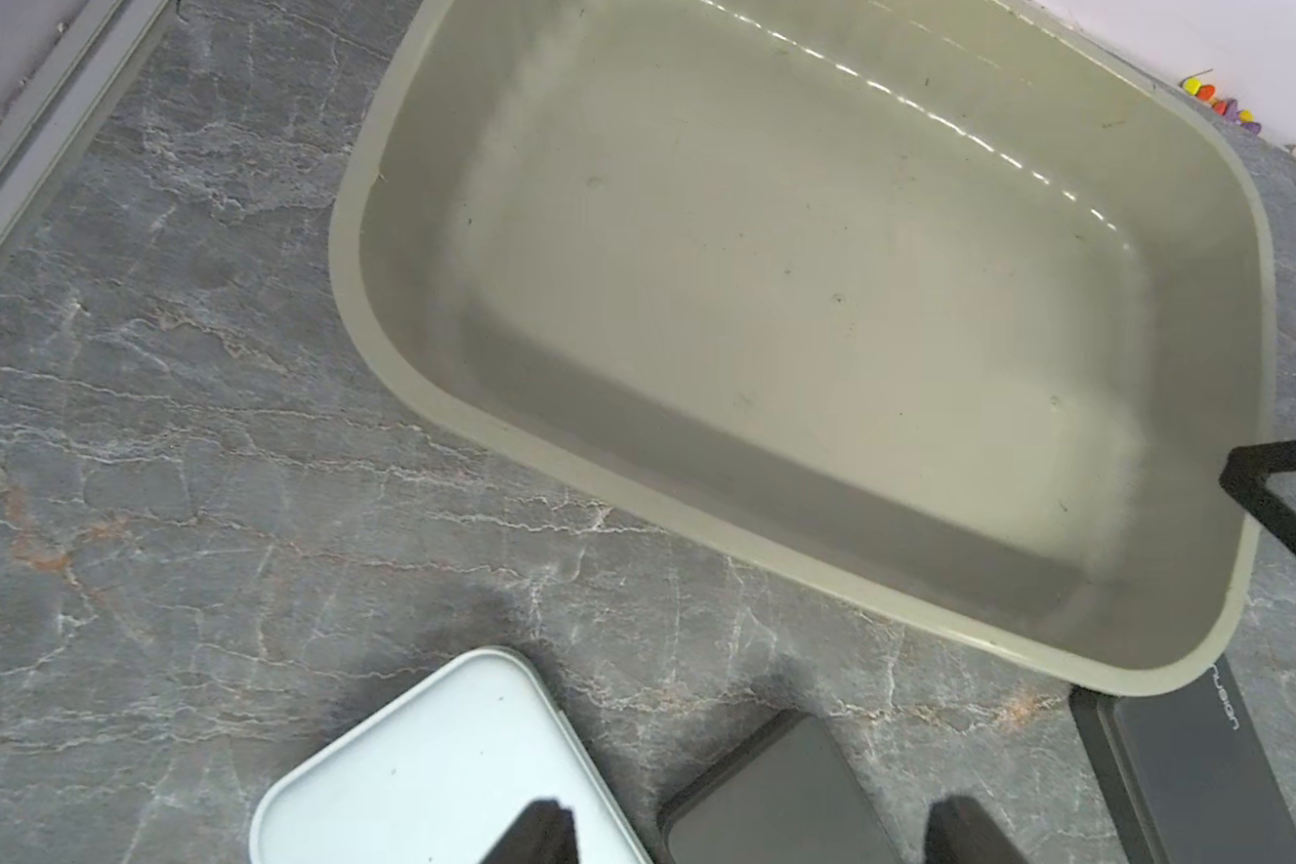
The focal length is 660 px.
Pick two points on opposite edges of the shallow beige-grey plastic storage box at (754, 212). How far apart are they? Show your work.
Actual size ≈ 35.8 cm
Edge pixels: (393, 59), (1266, 429)
Size in the image = √((1266 - 393)² + (429 - 59)²) = 948 px
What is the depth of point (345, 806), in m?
0.201
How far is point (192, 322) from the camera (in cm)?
24.3
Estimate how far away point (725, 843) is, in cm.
22.5
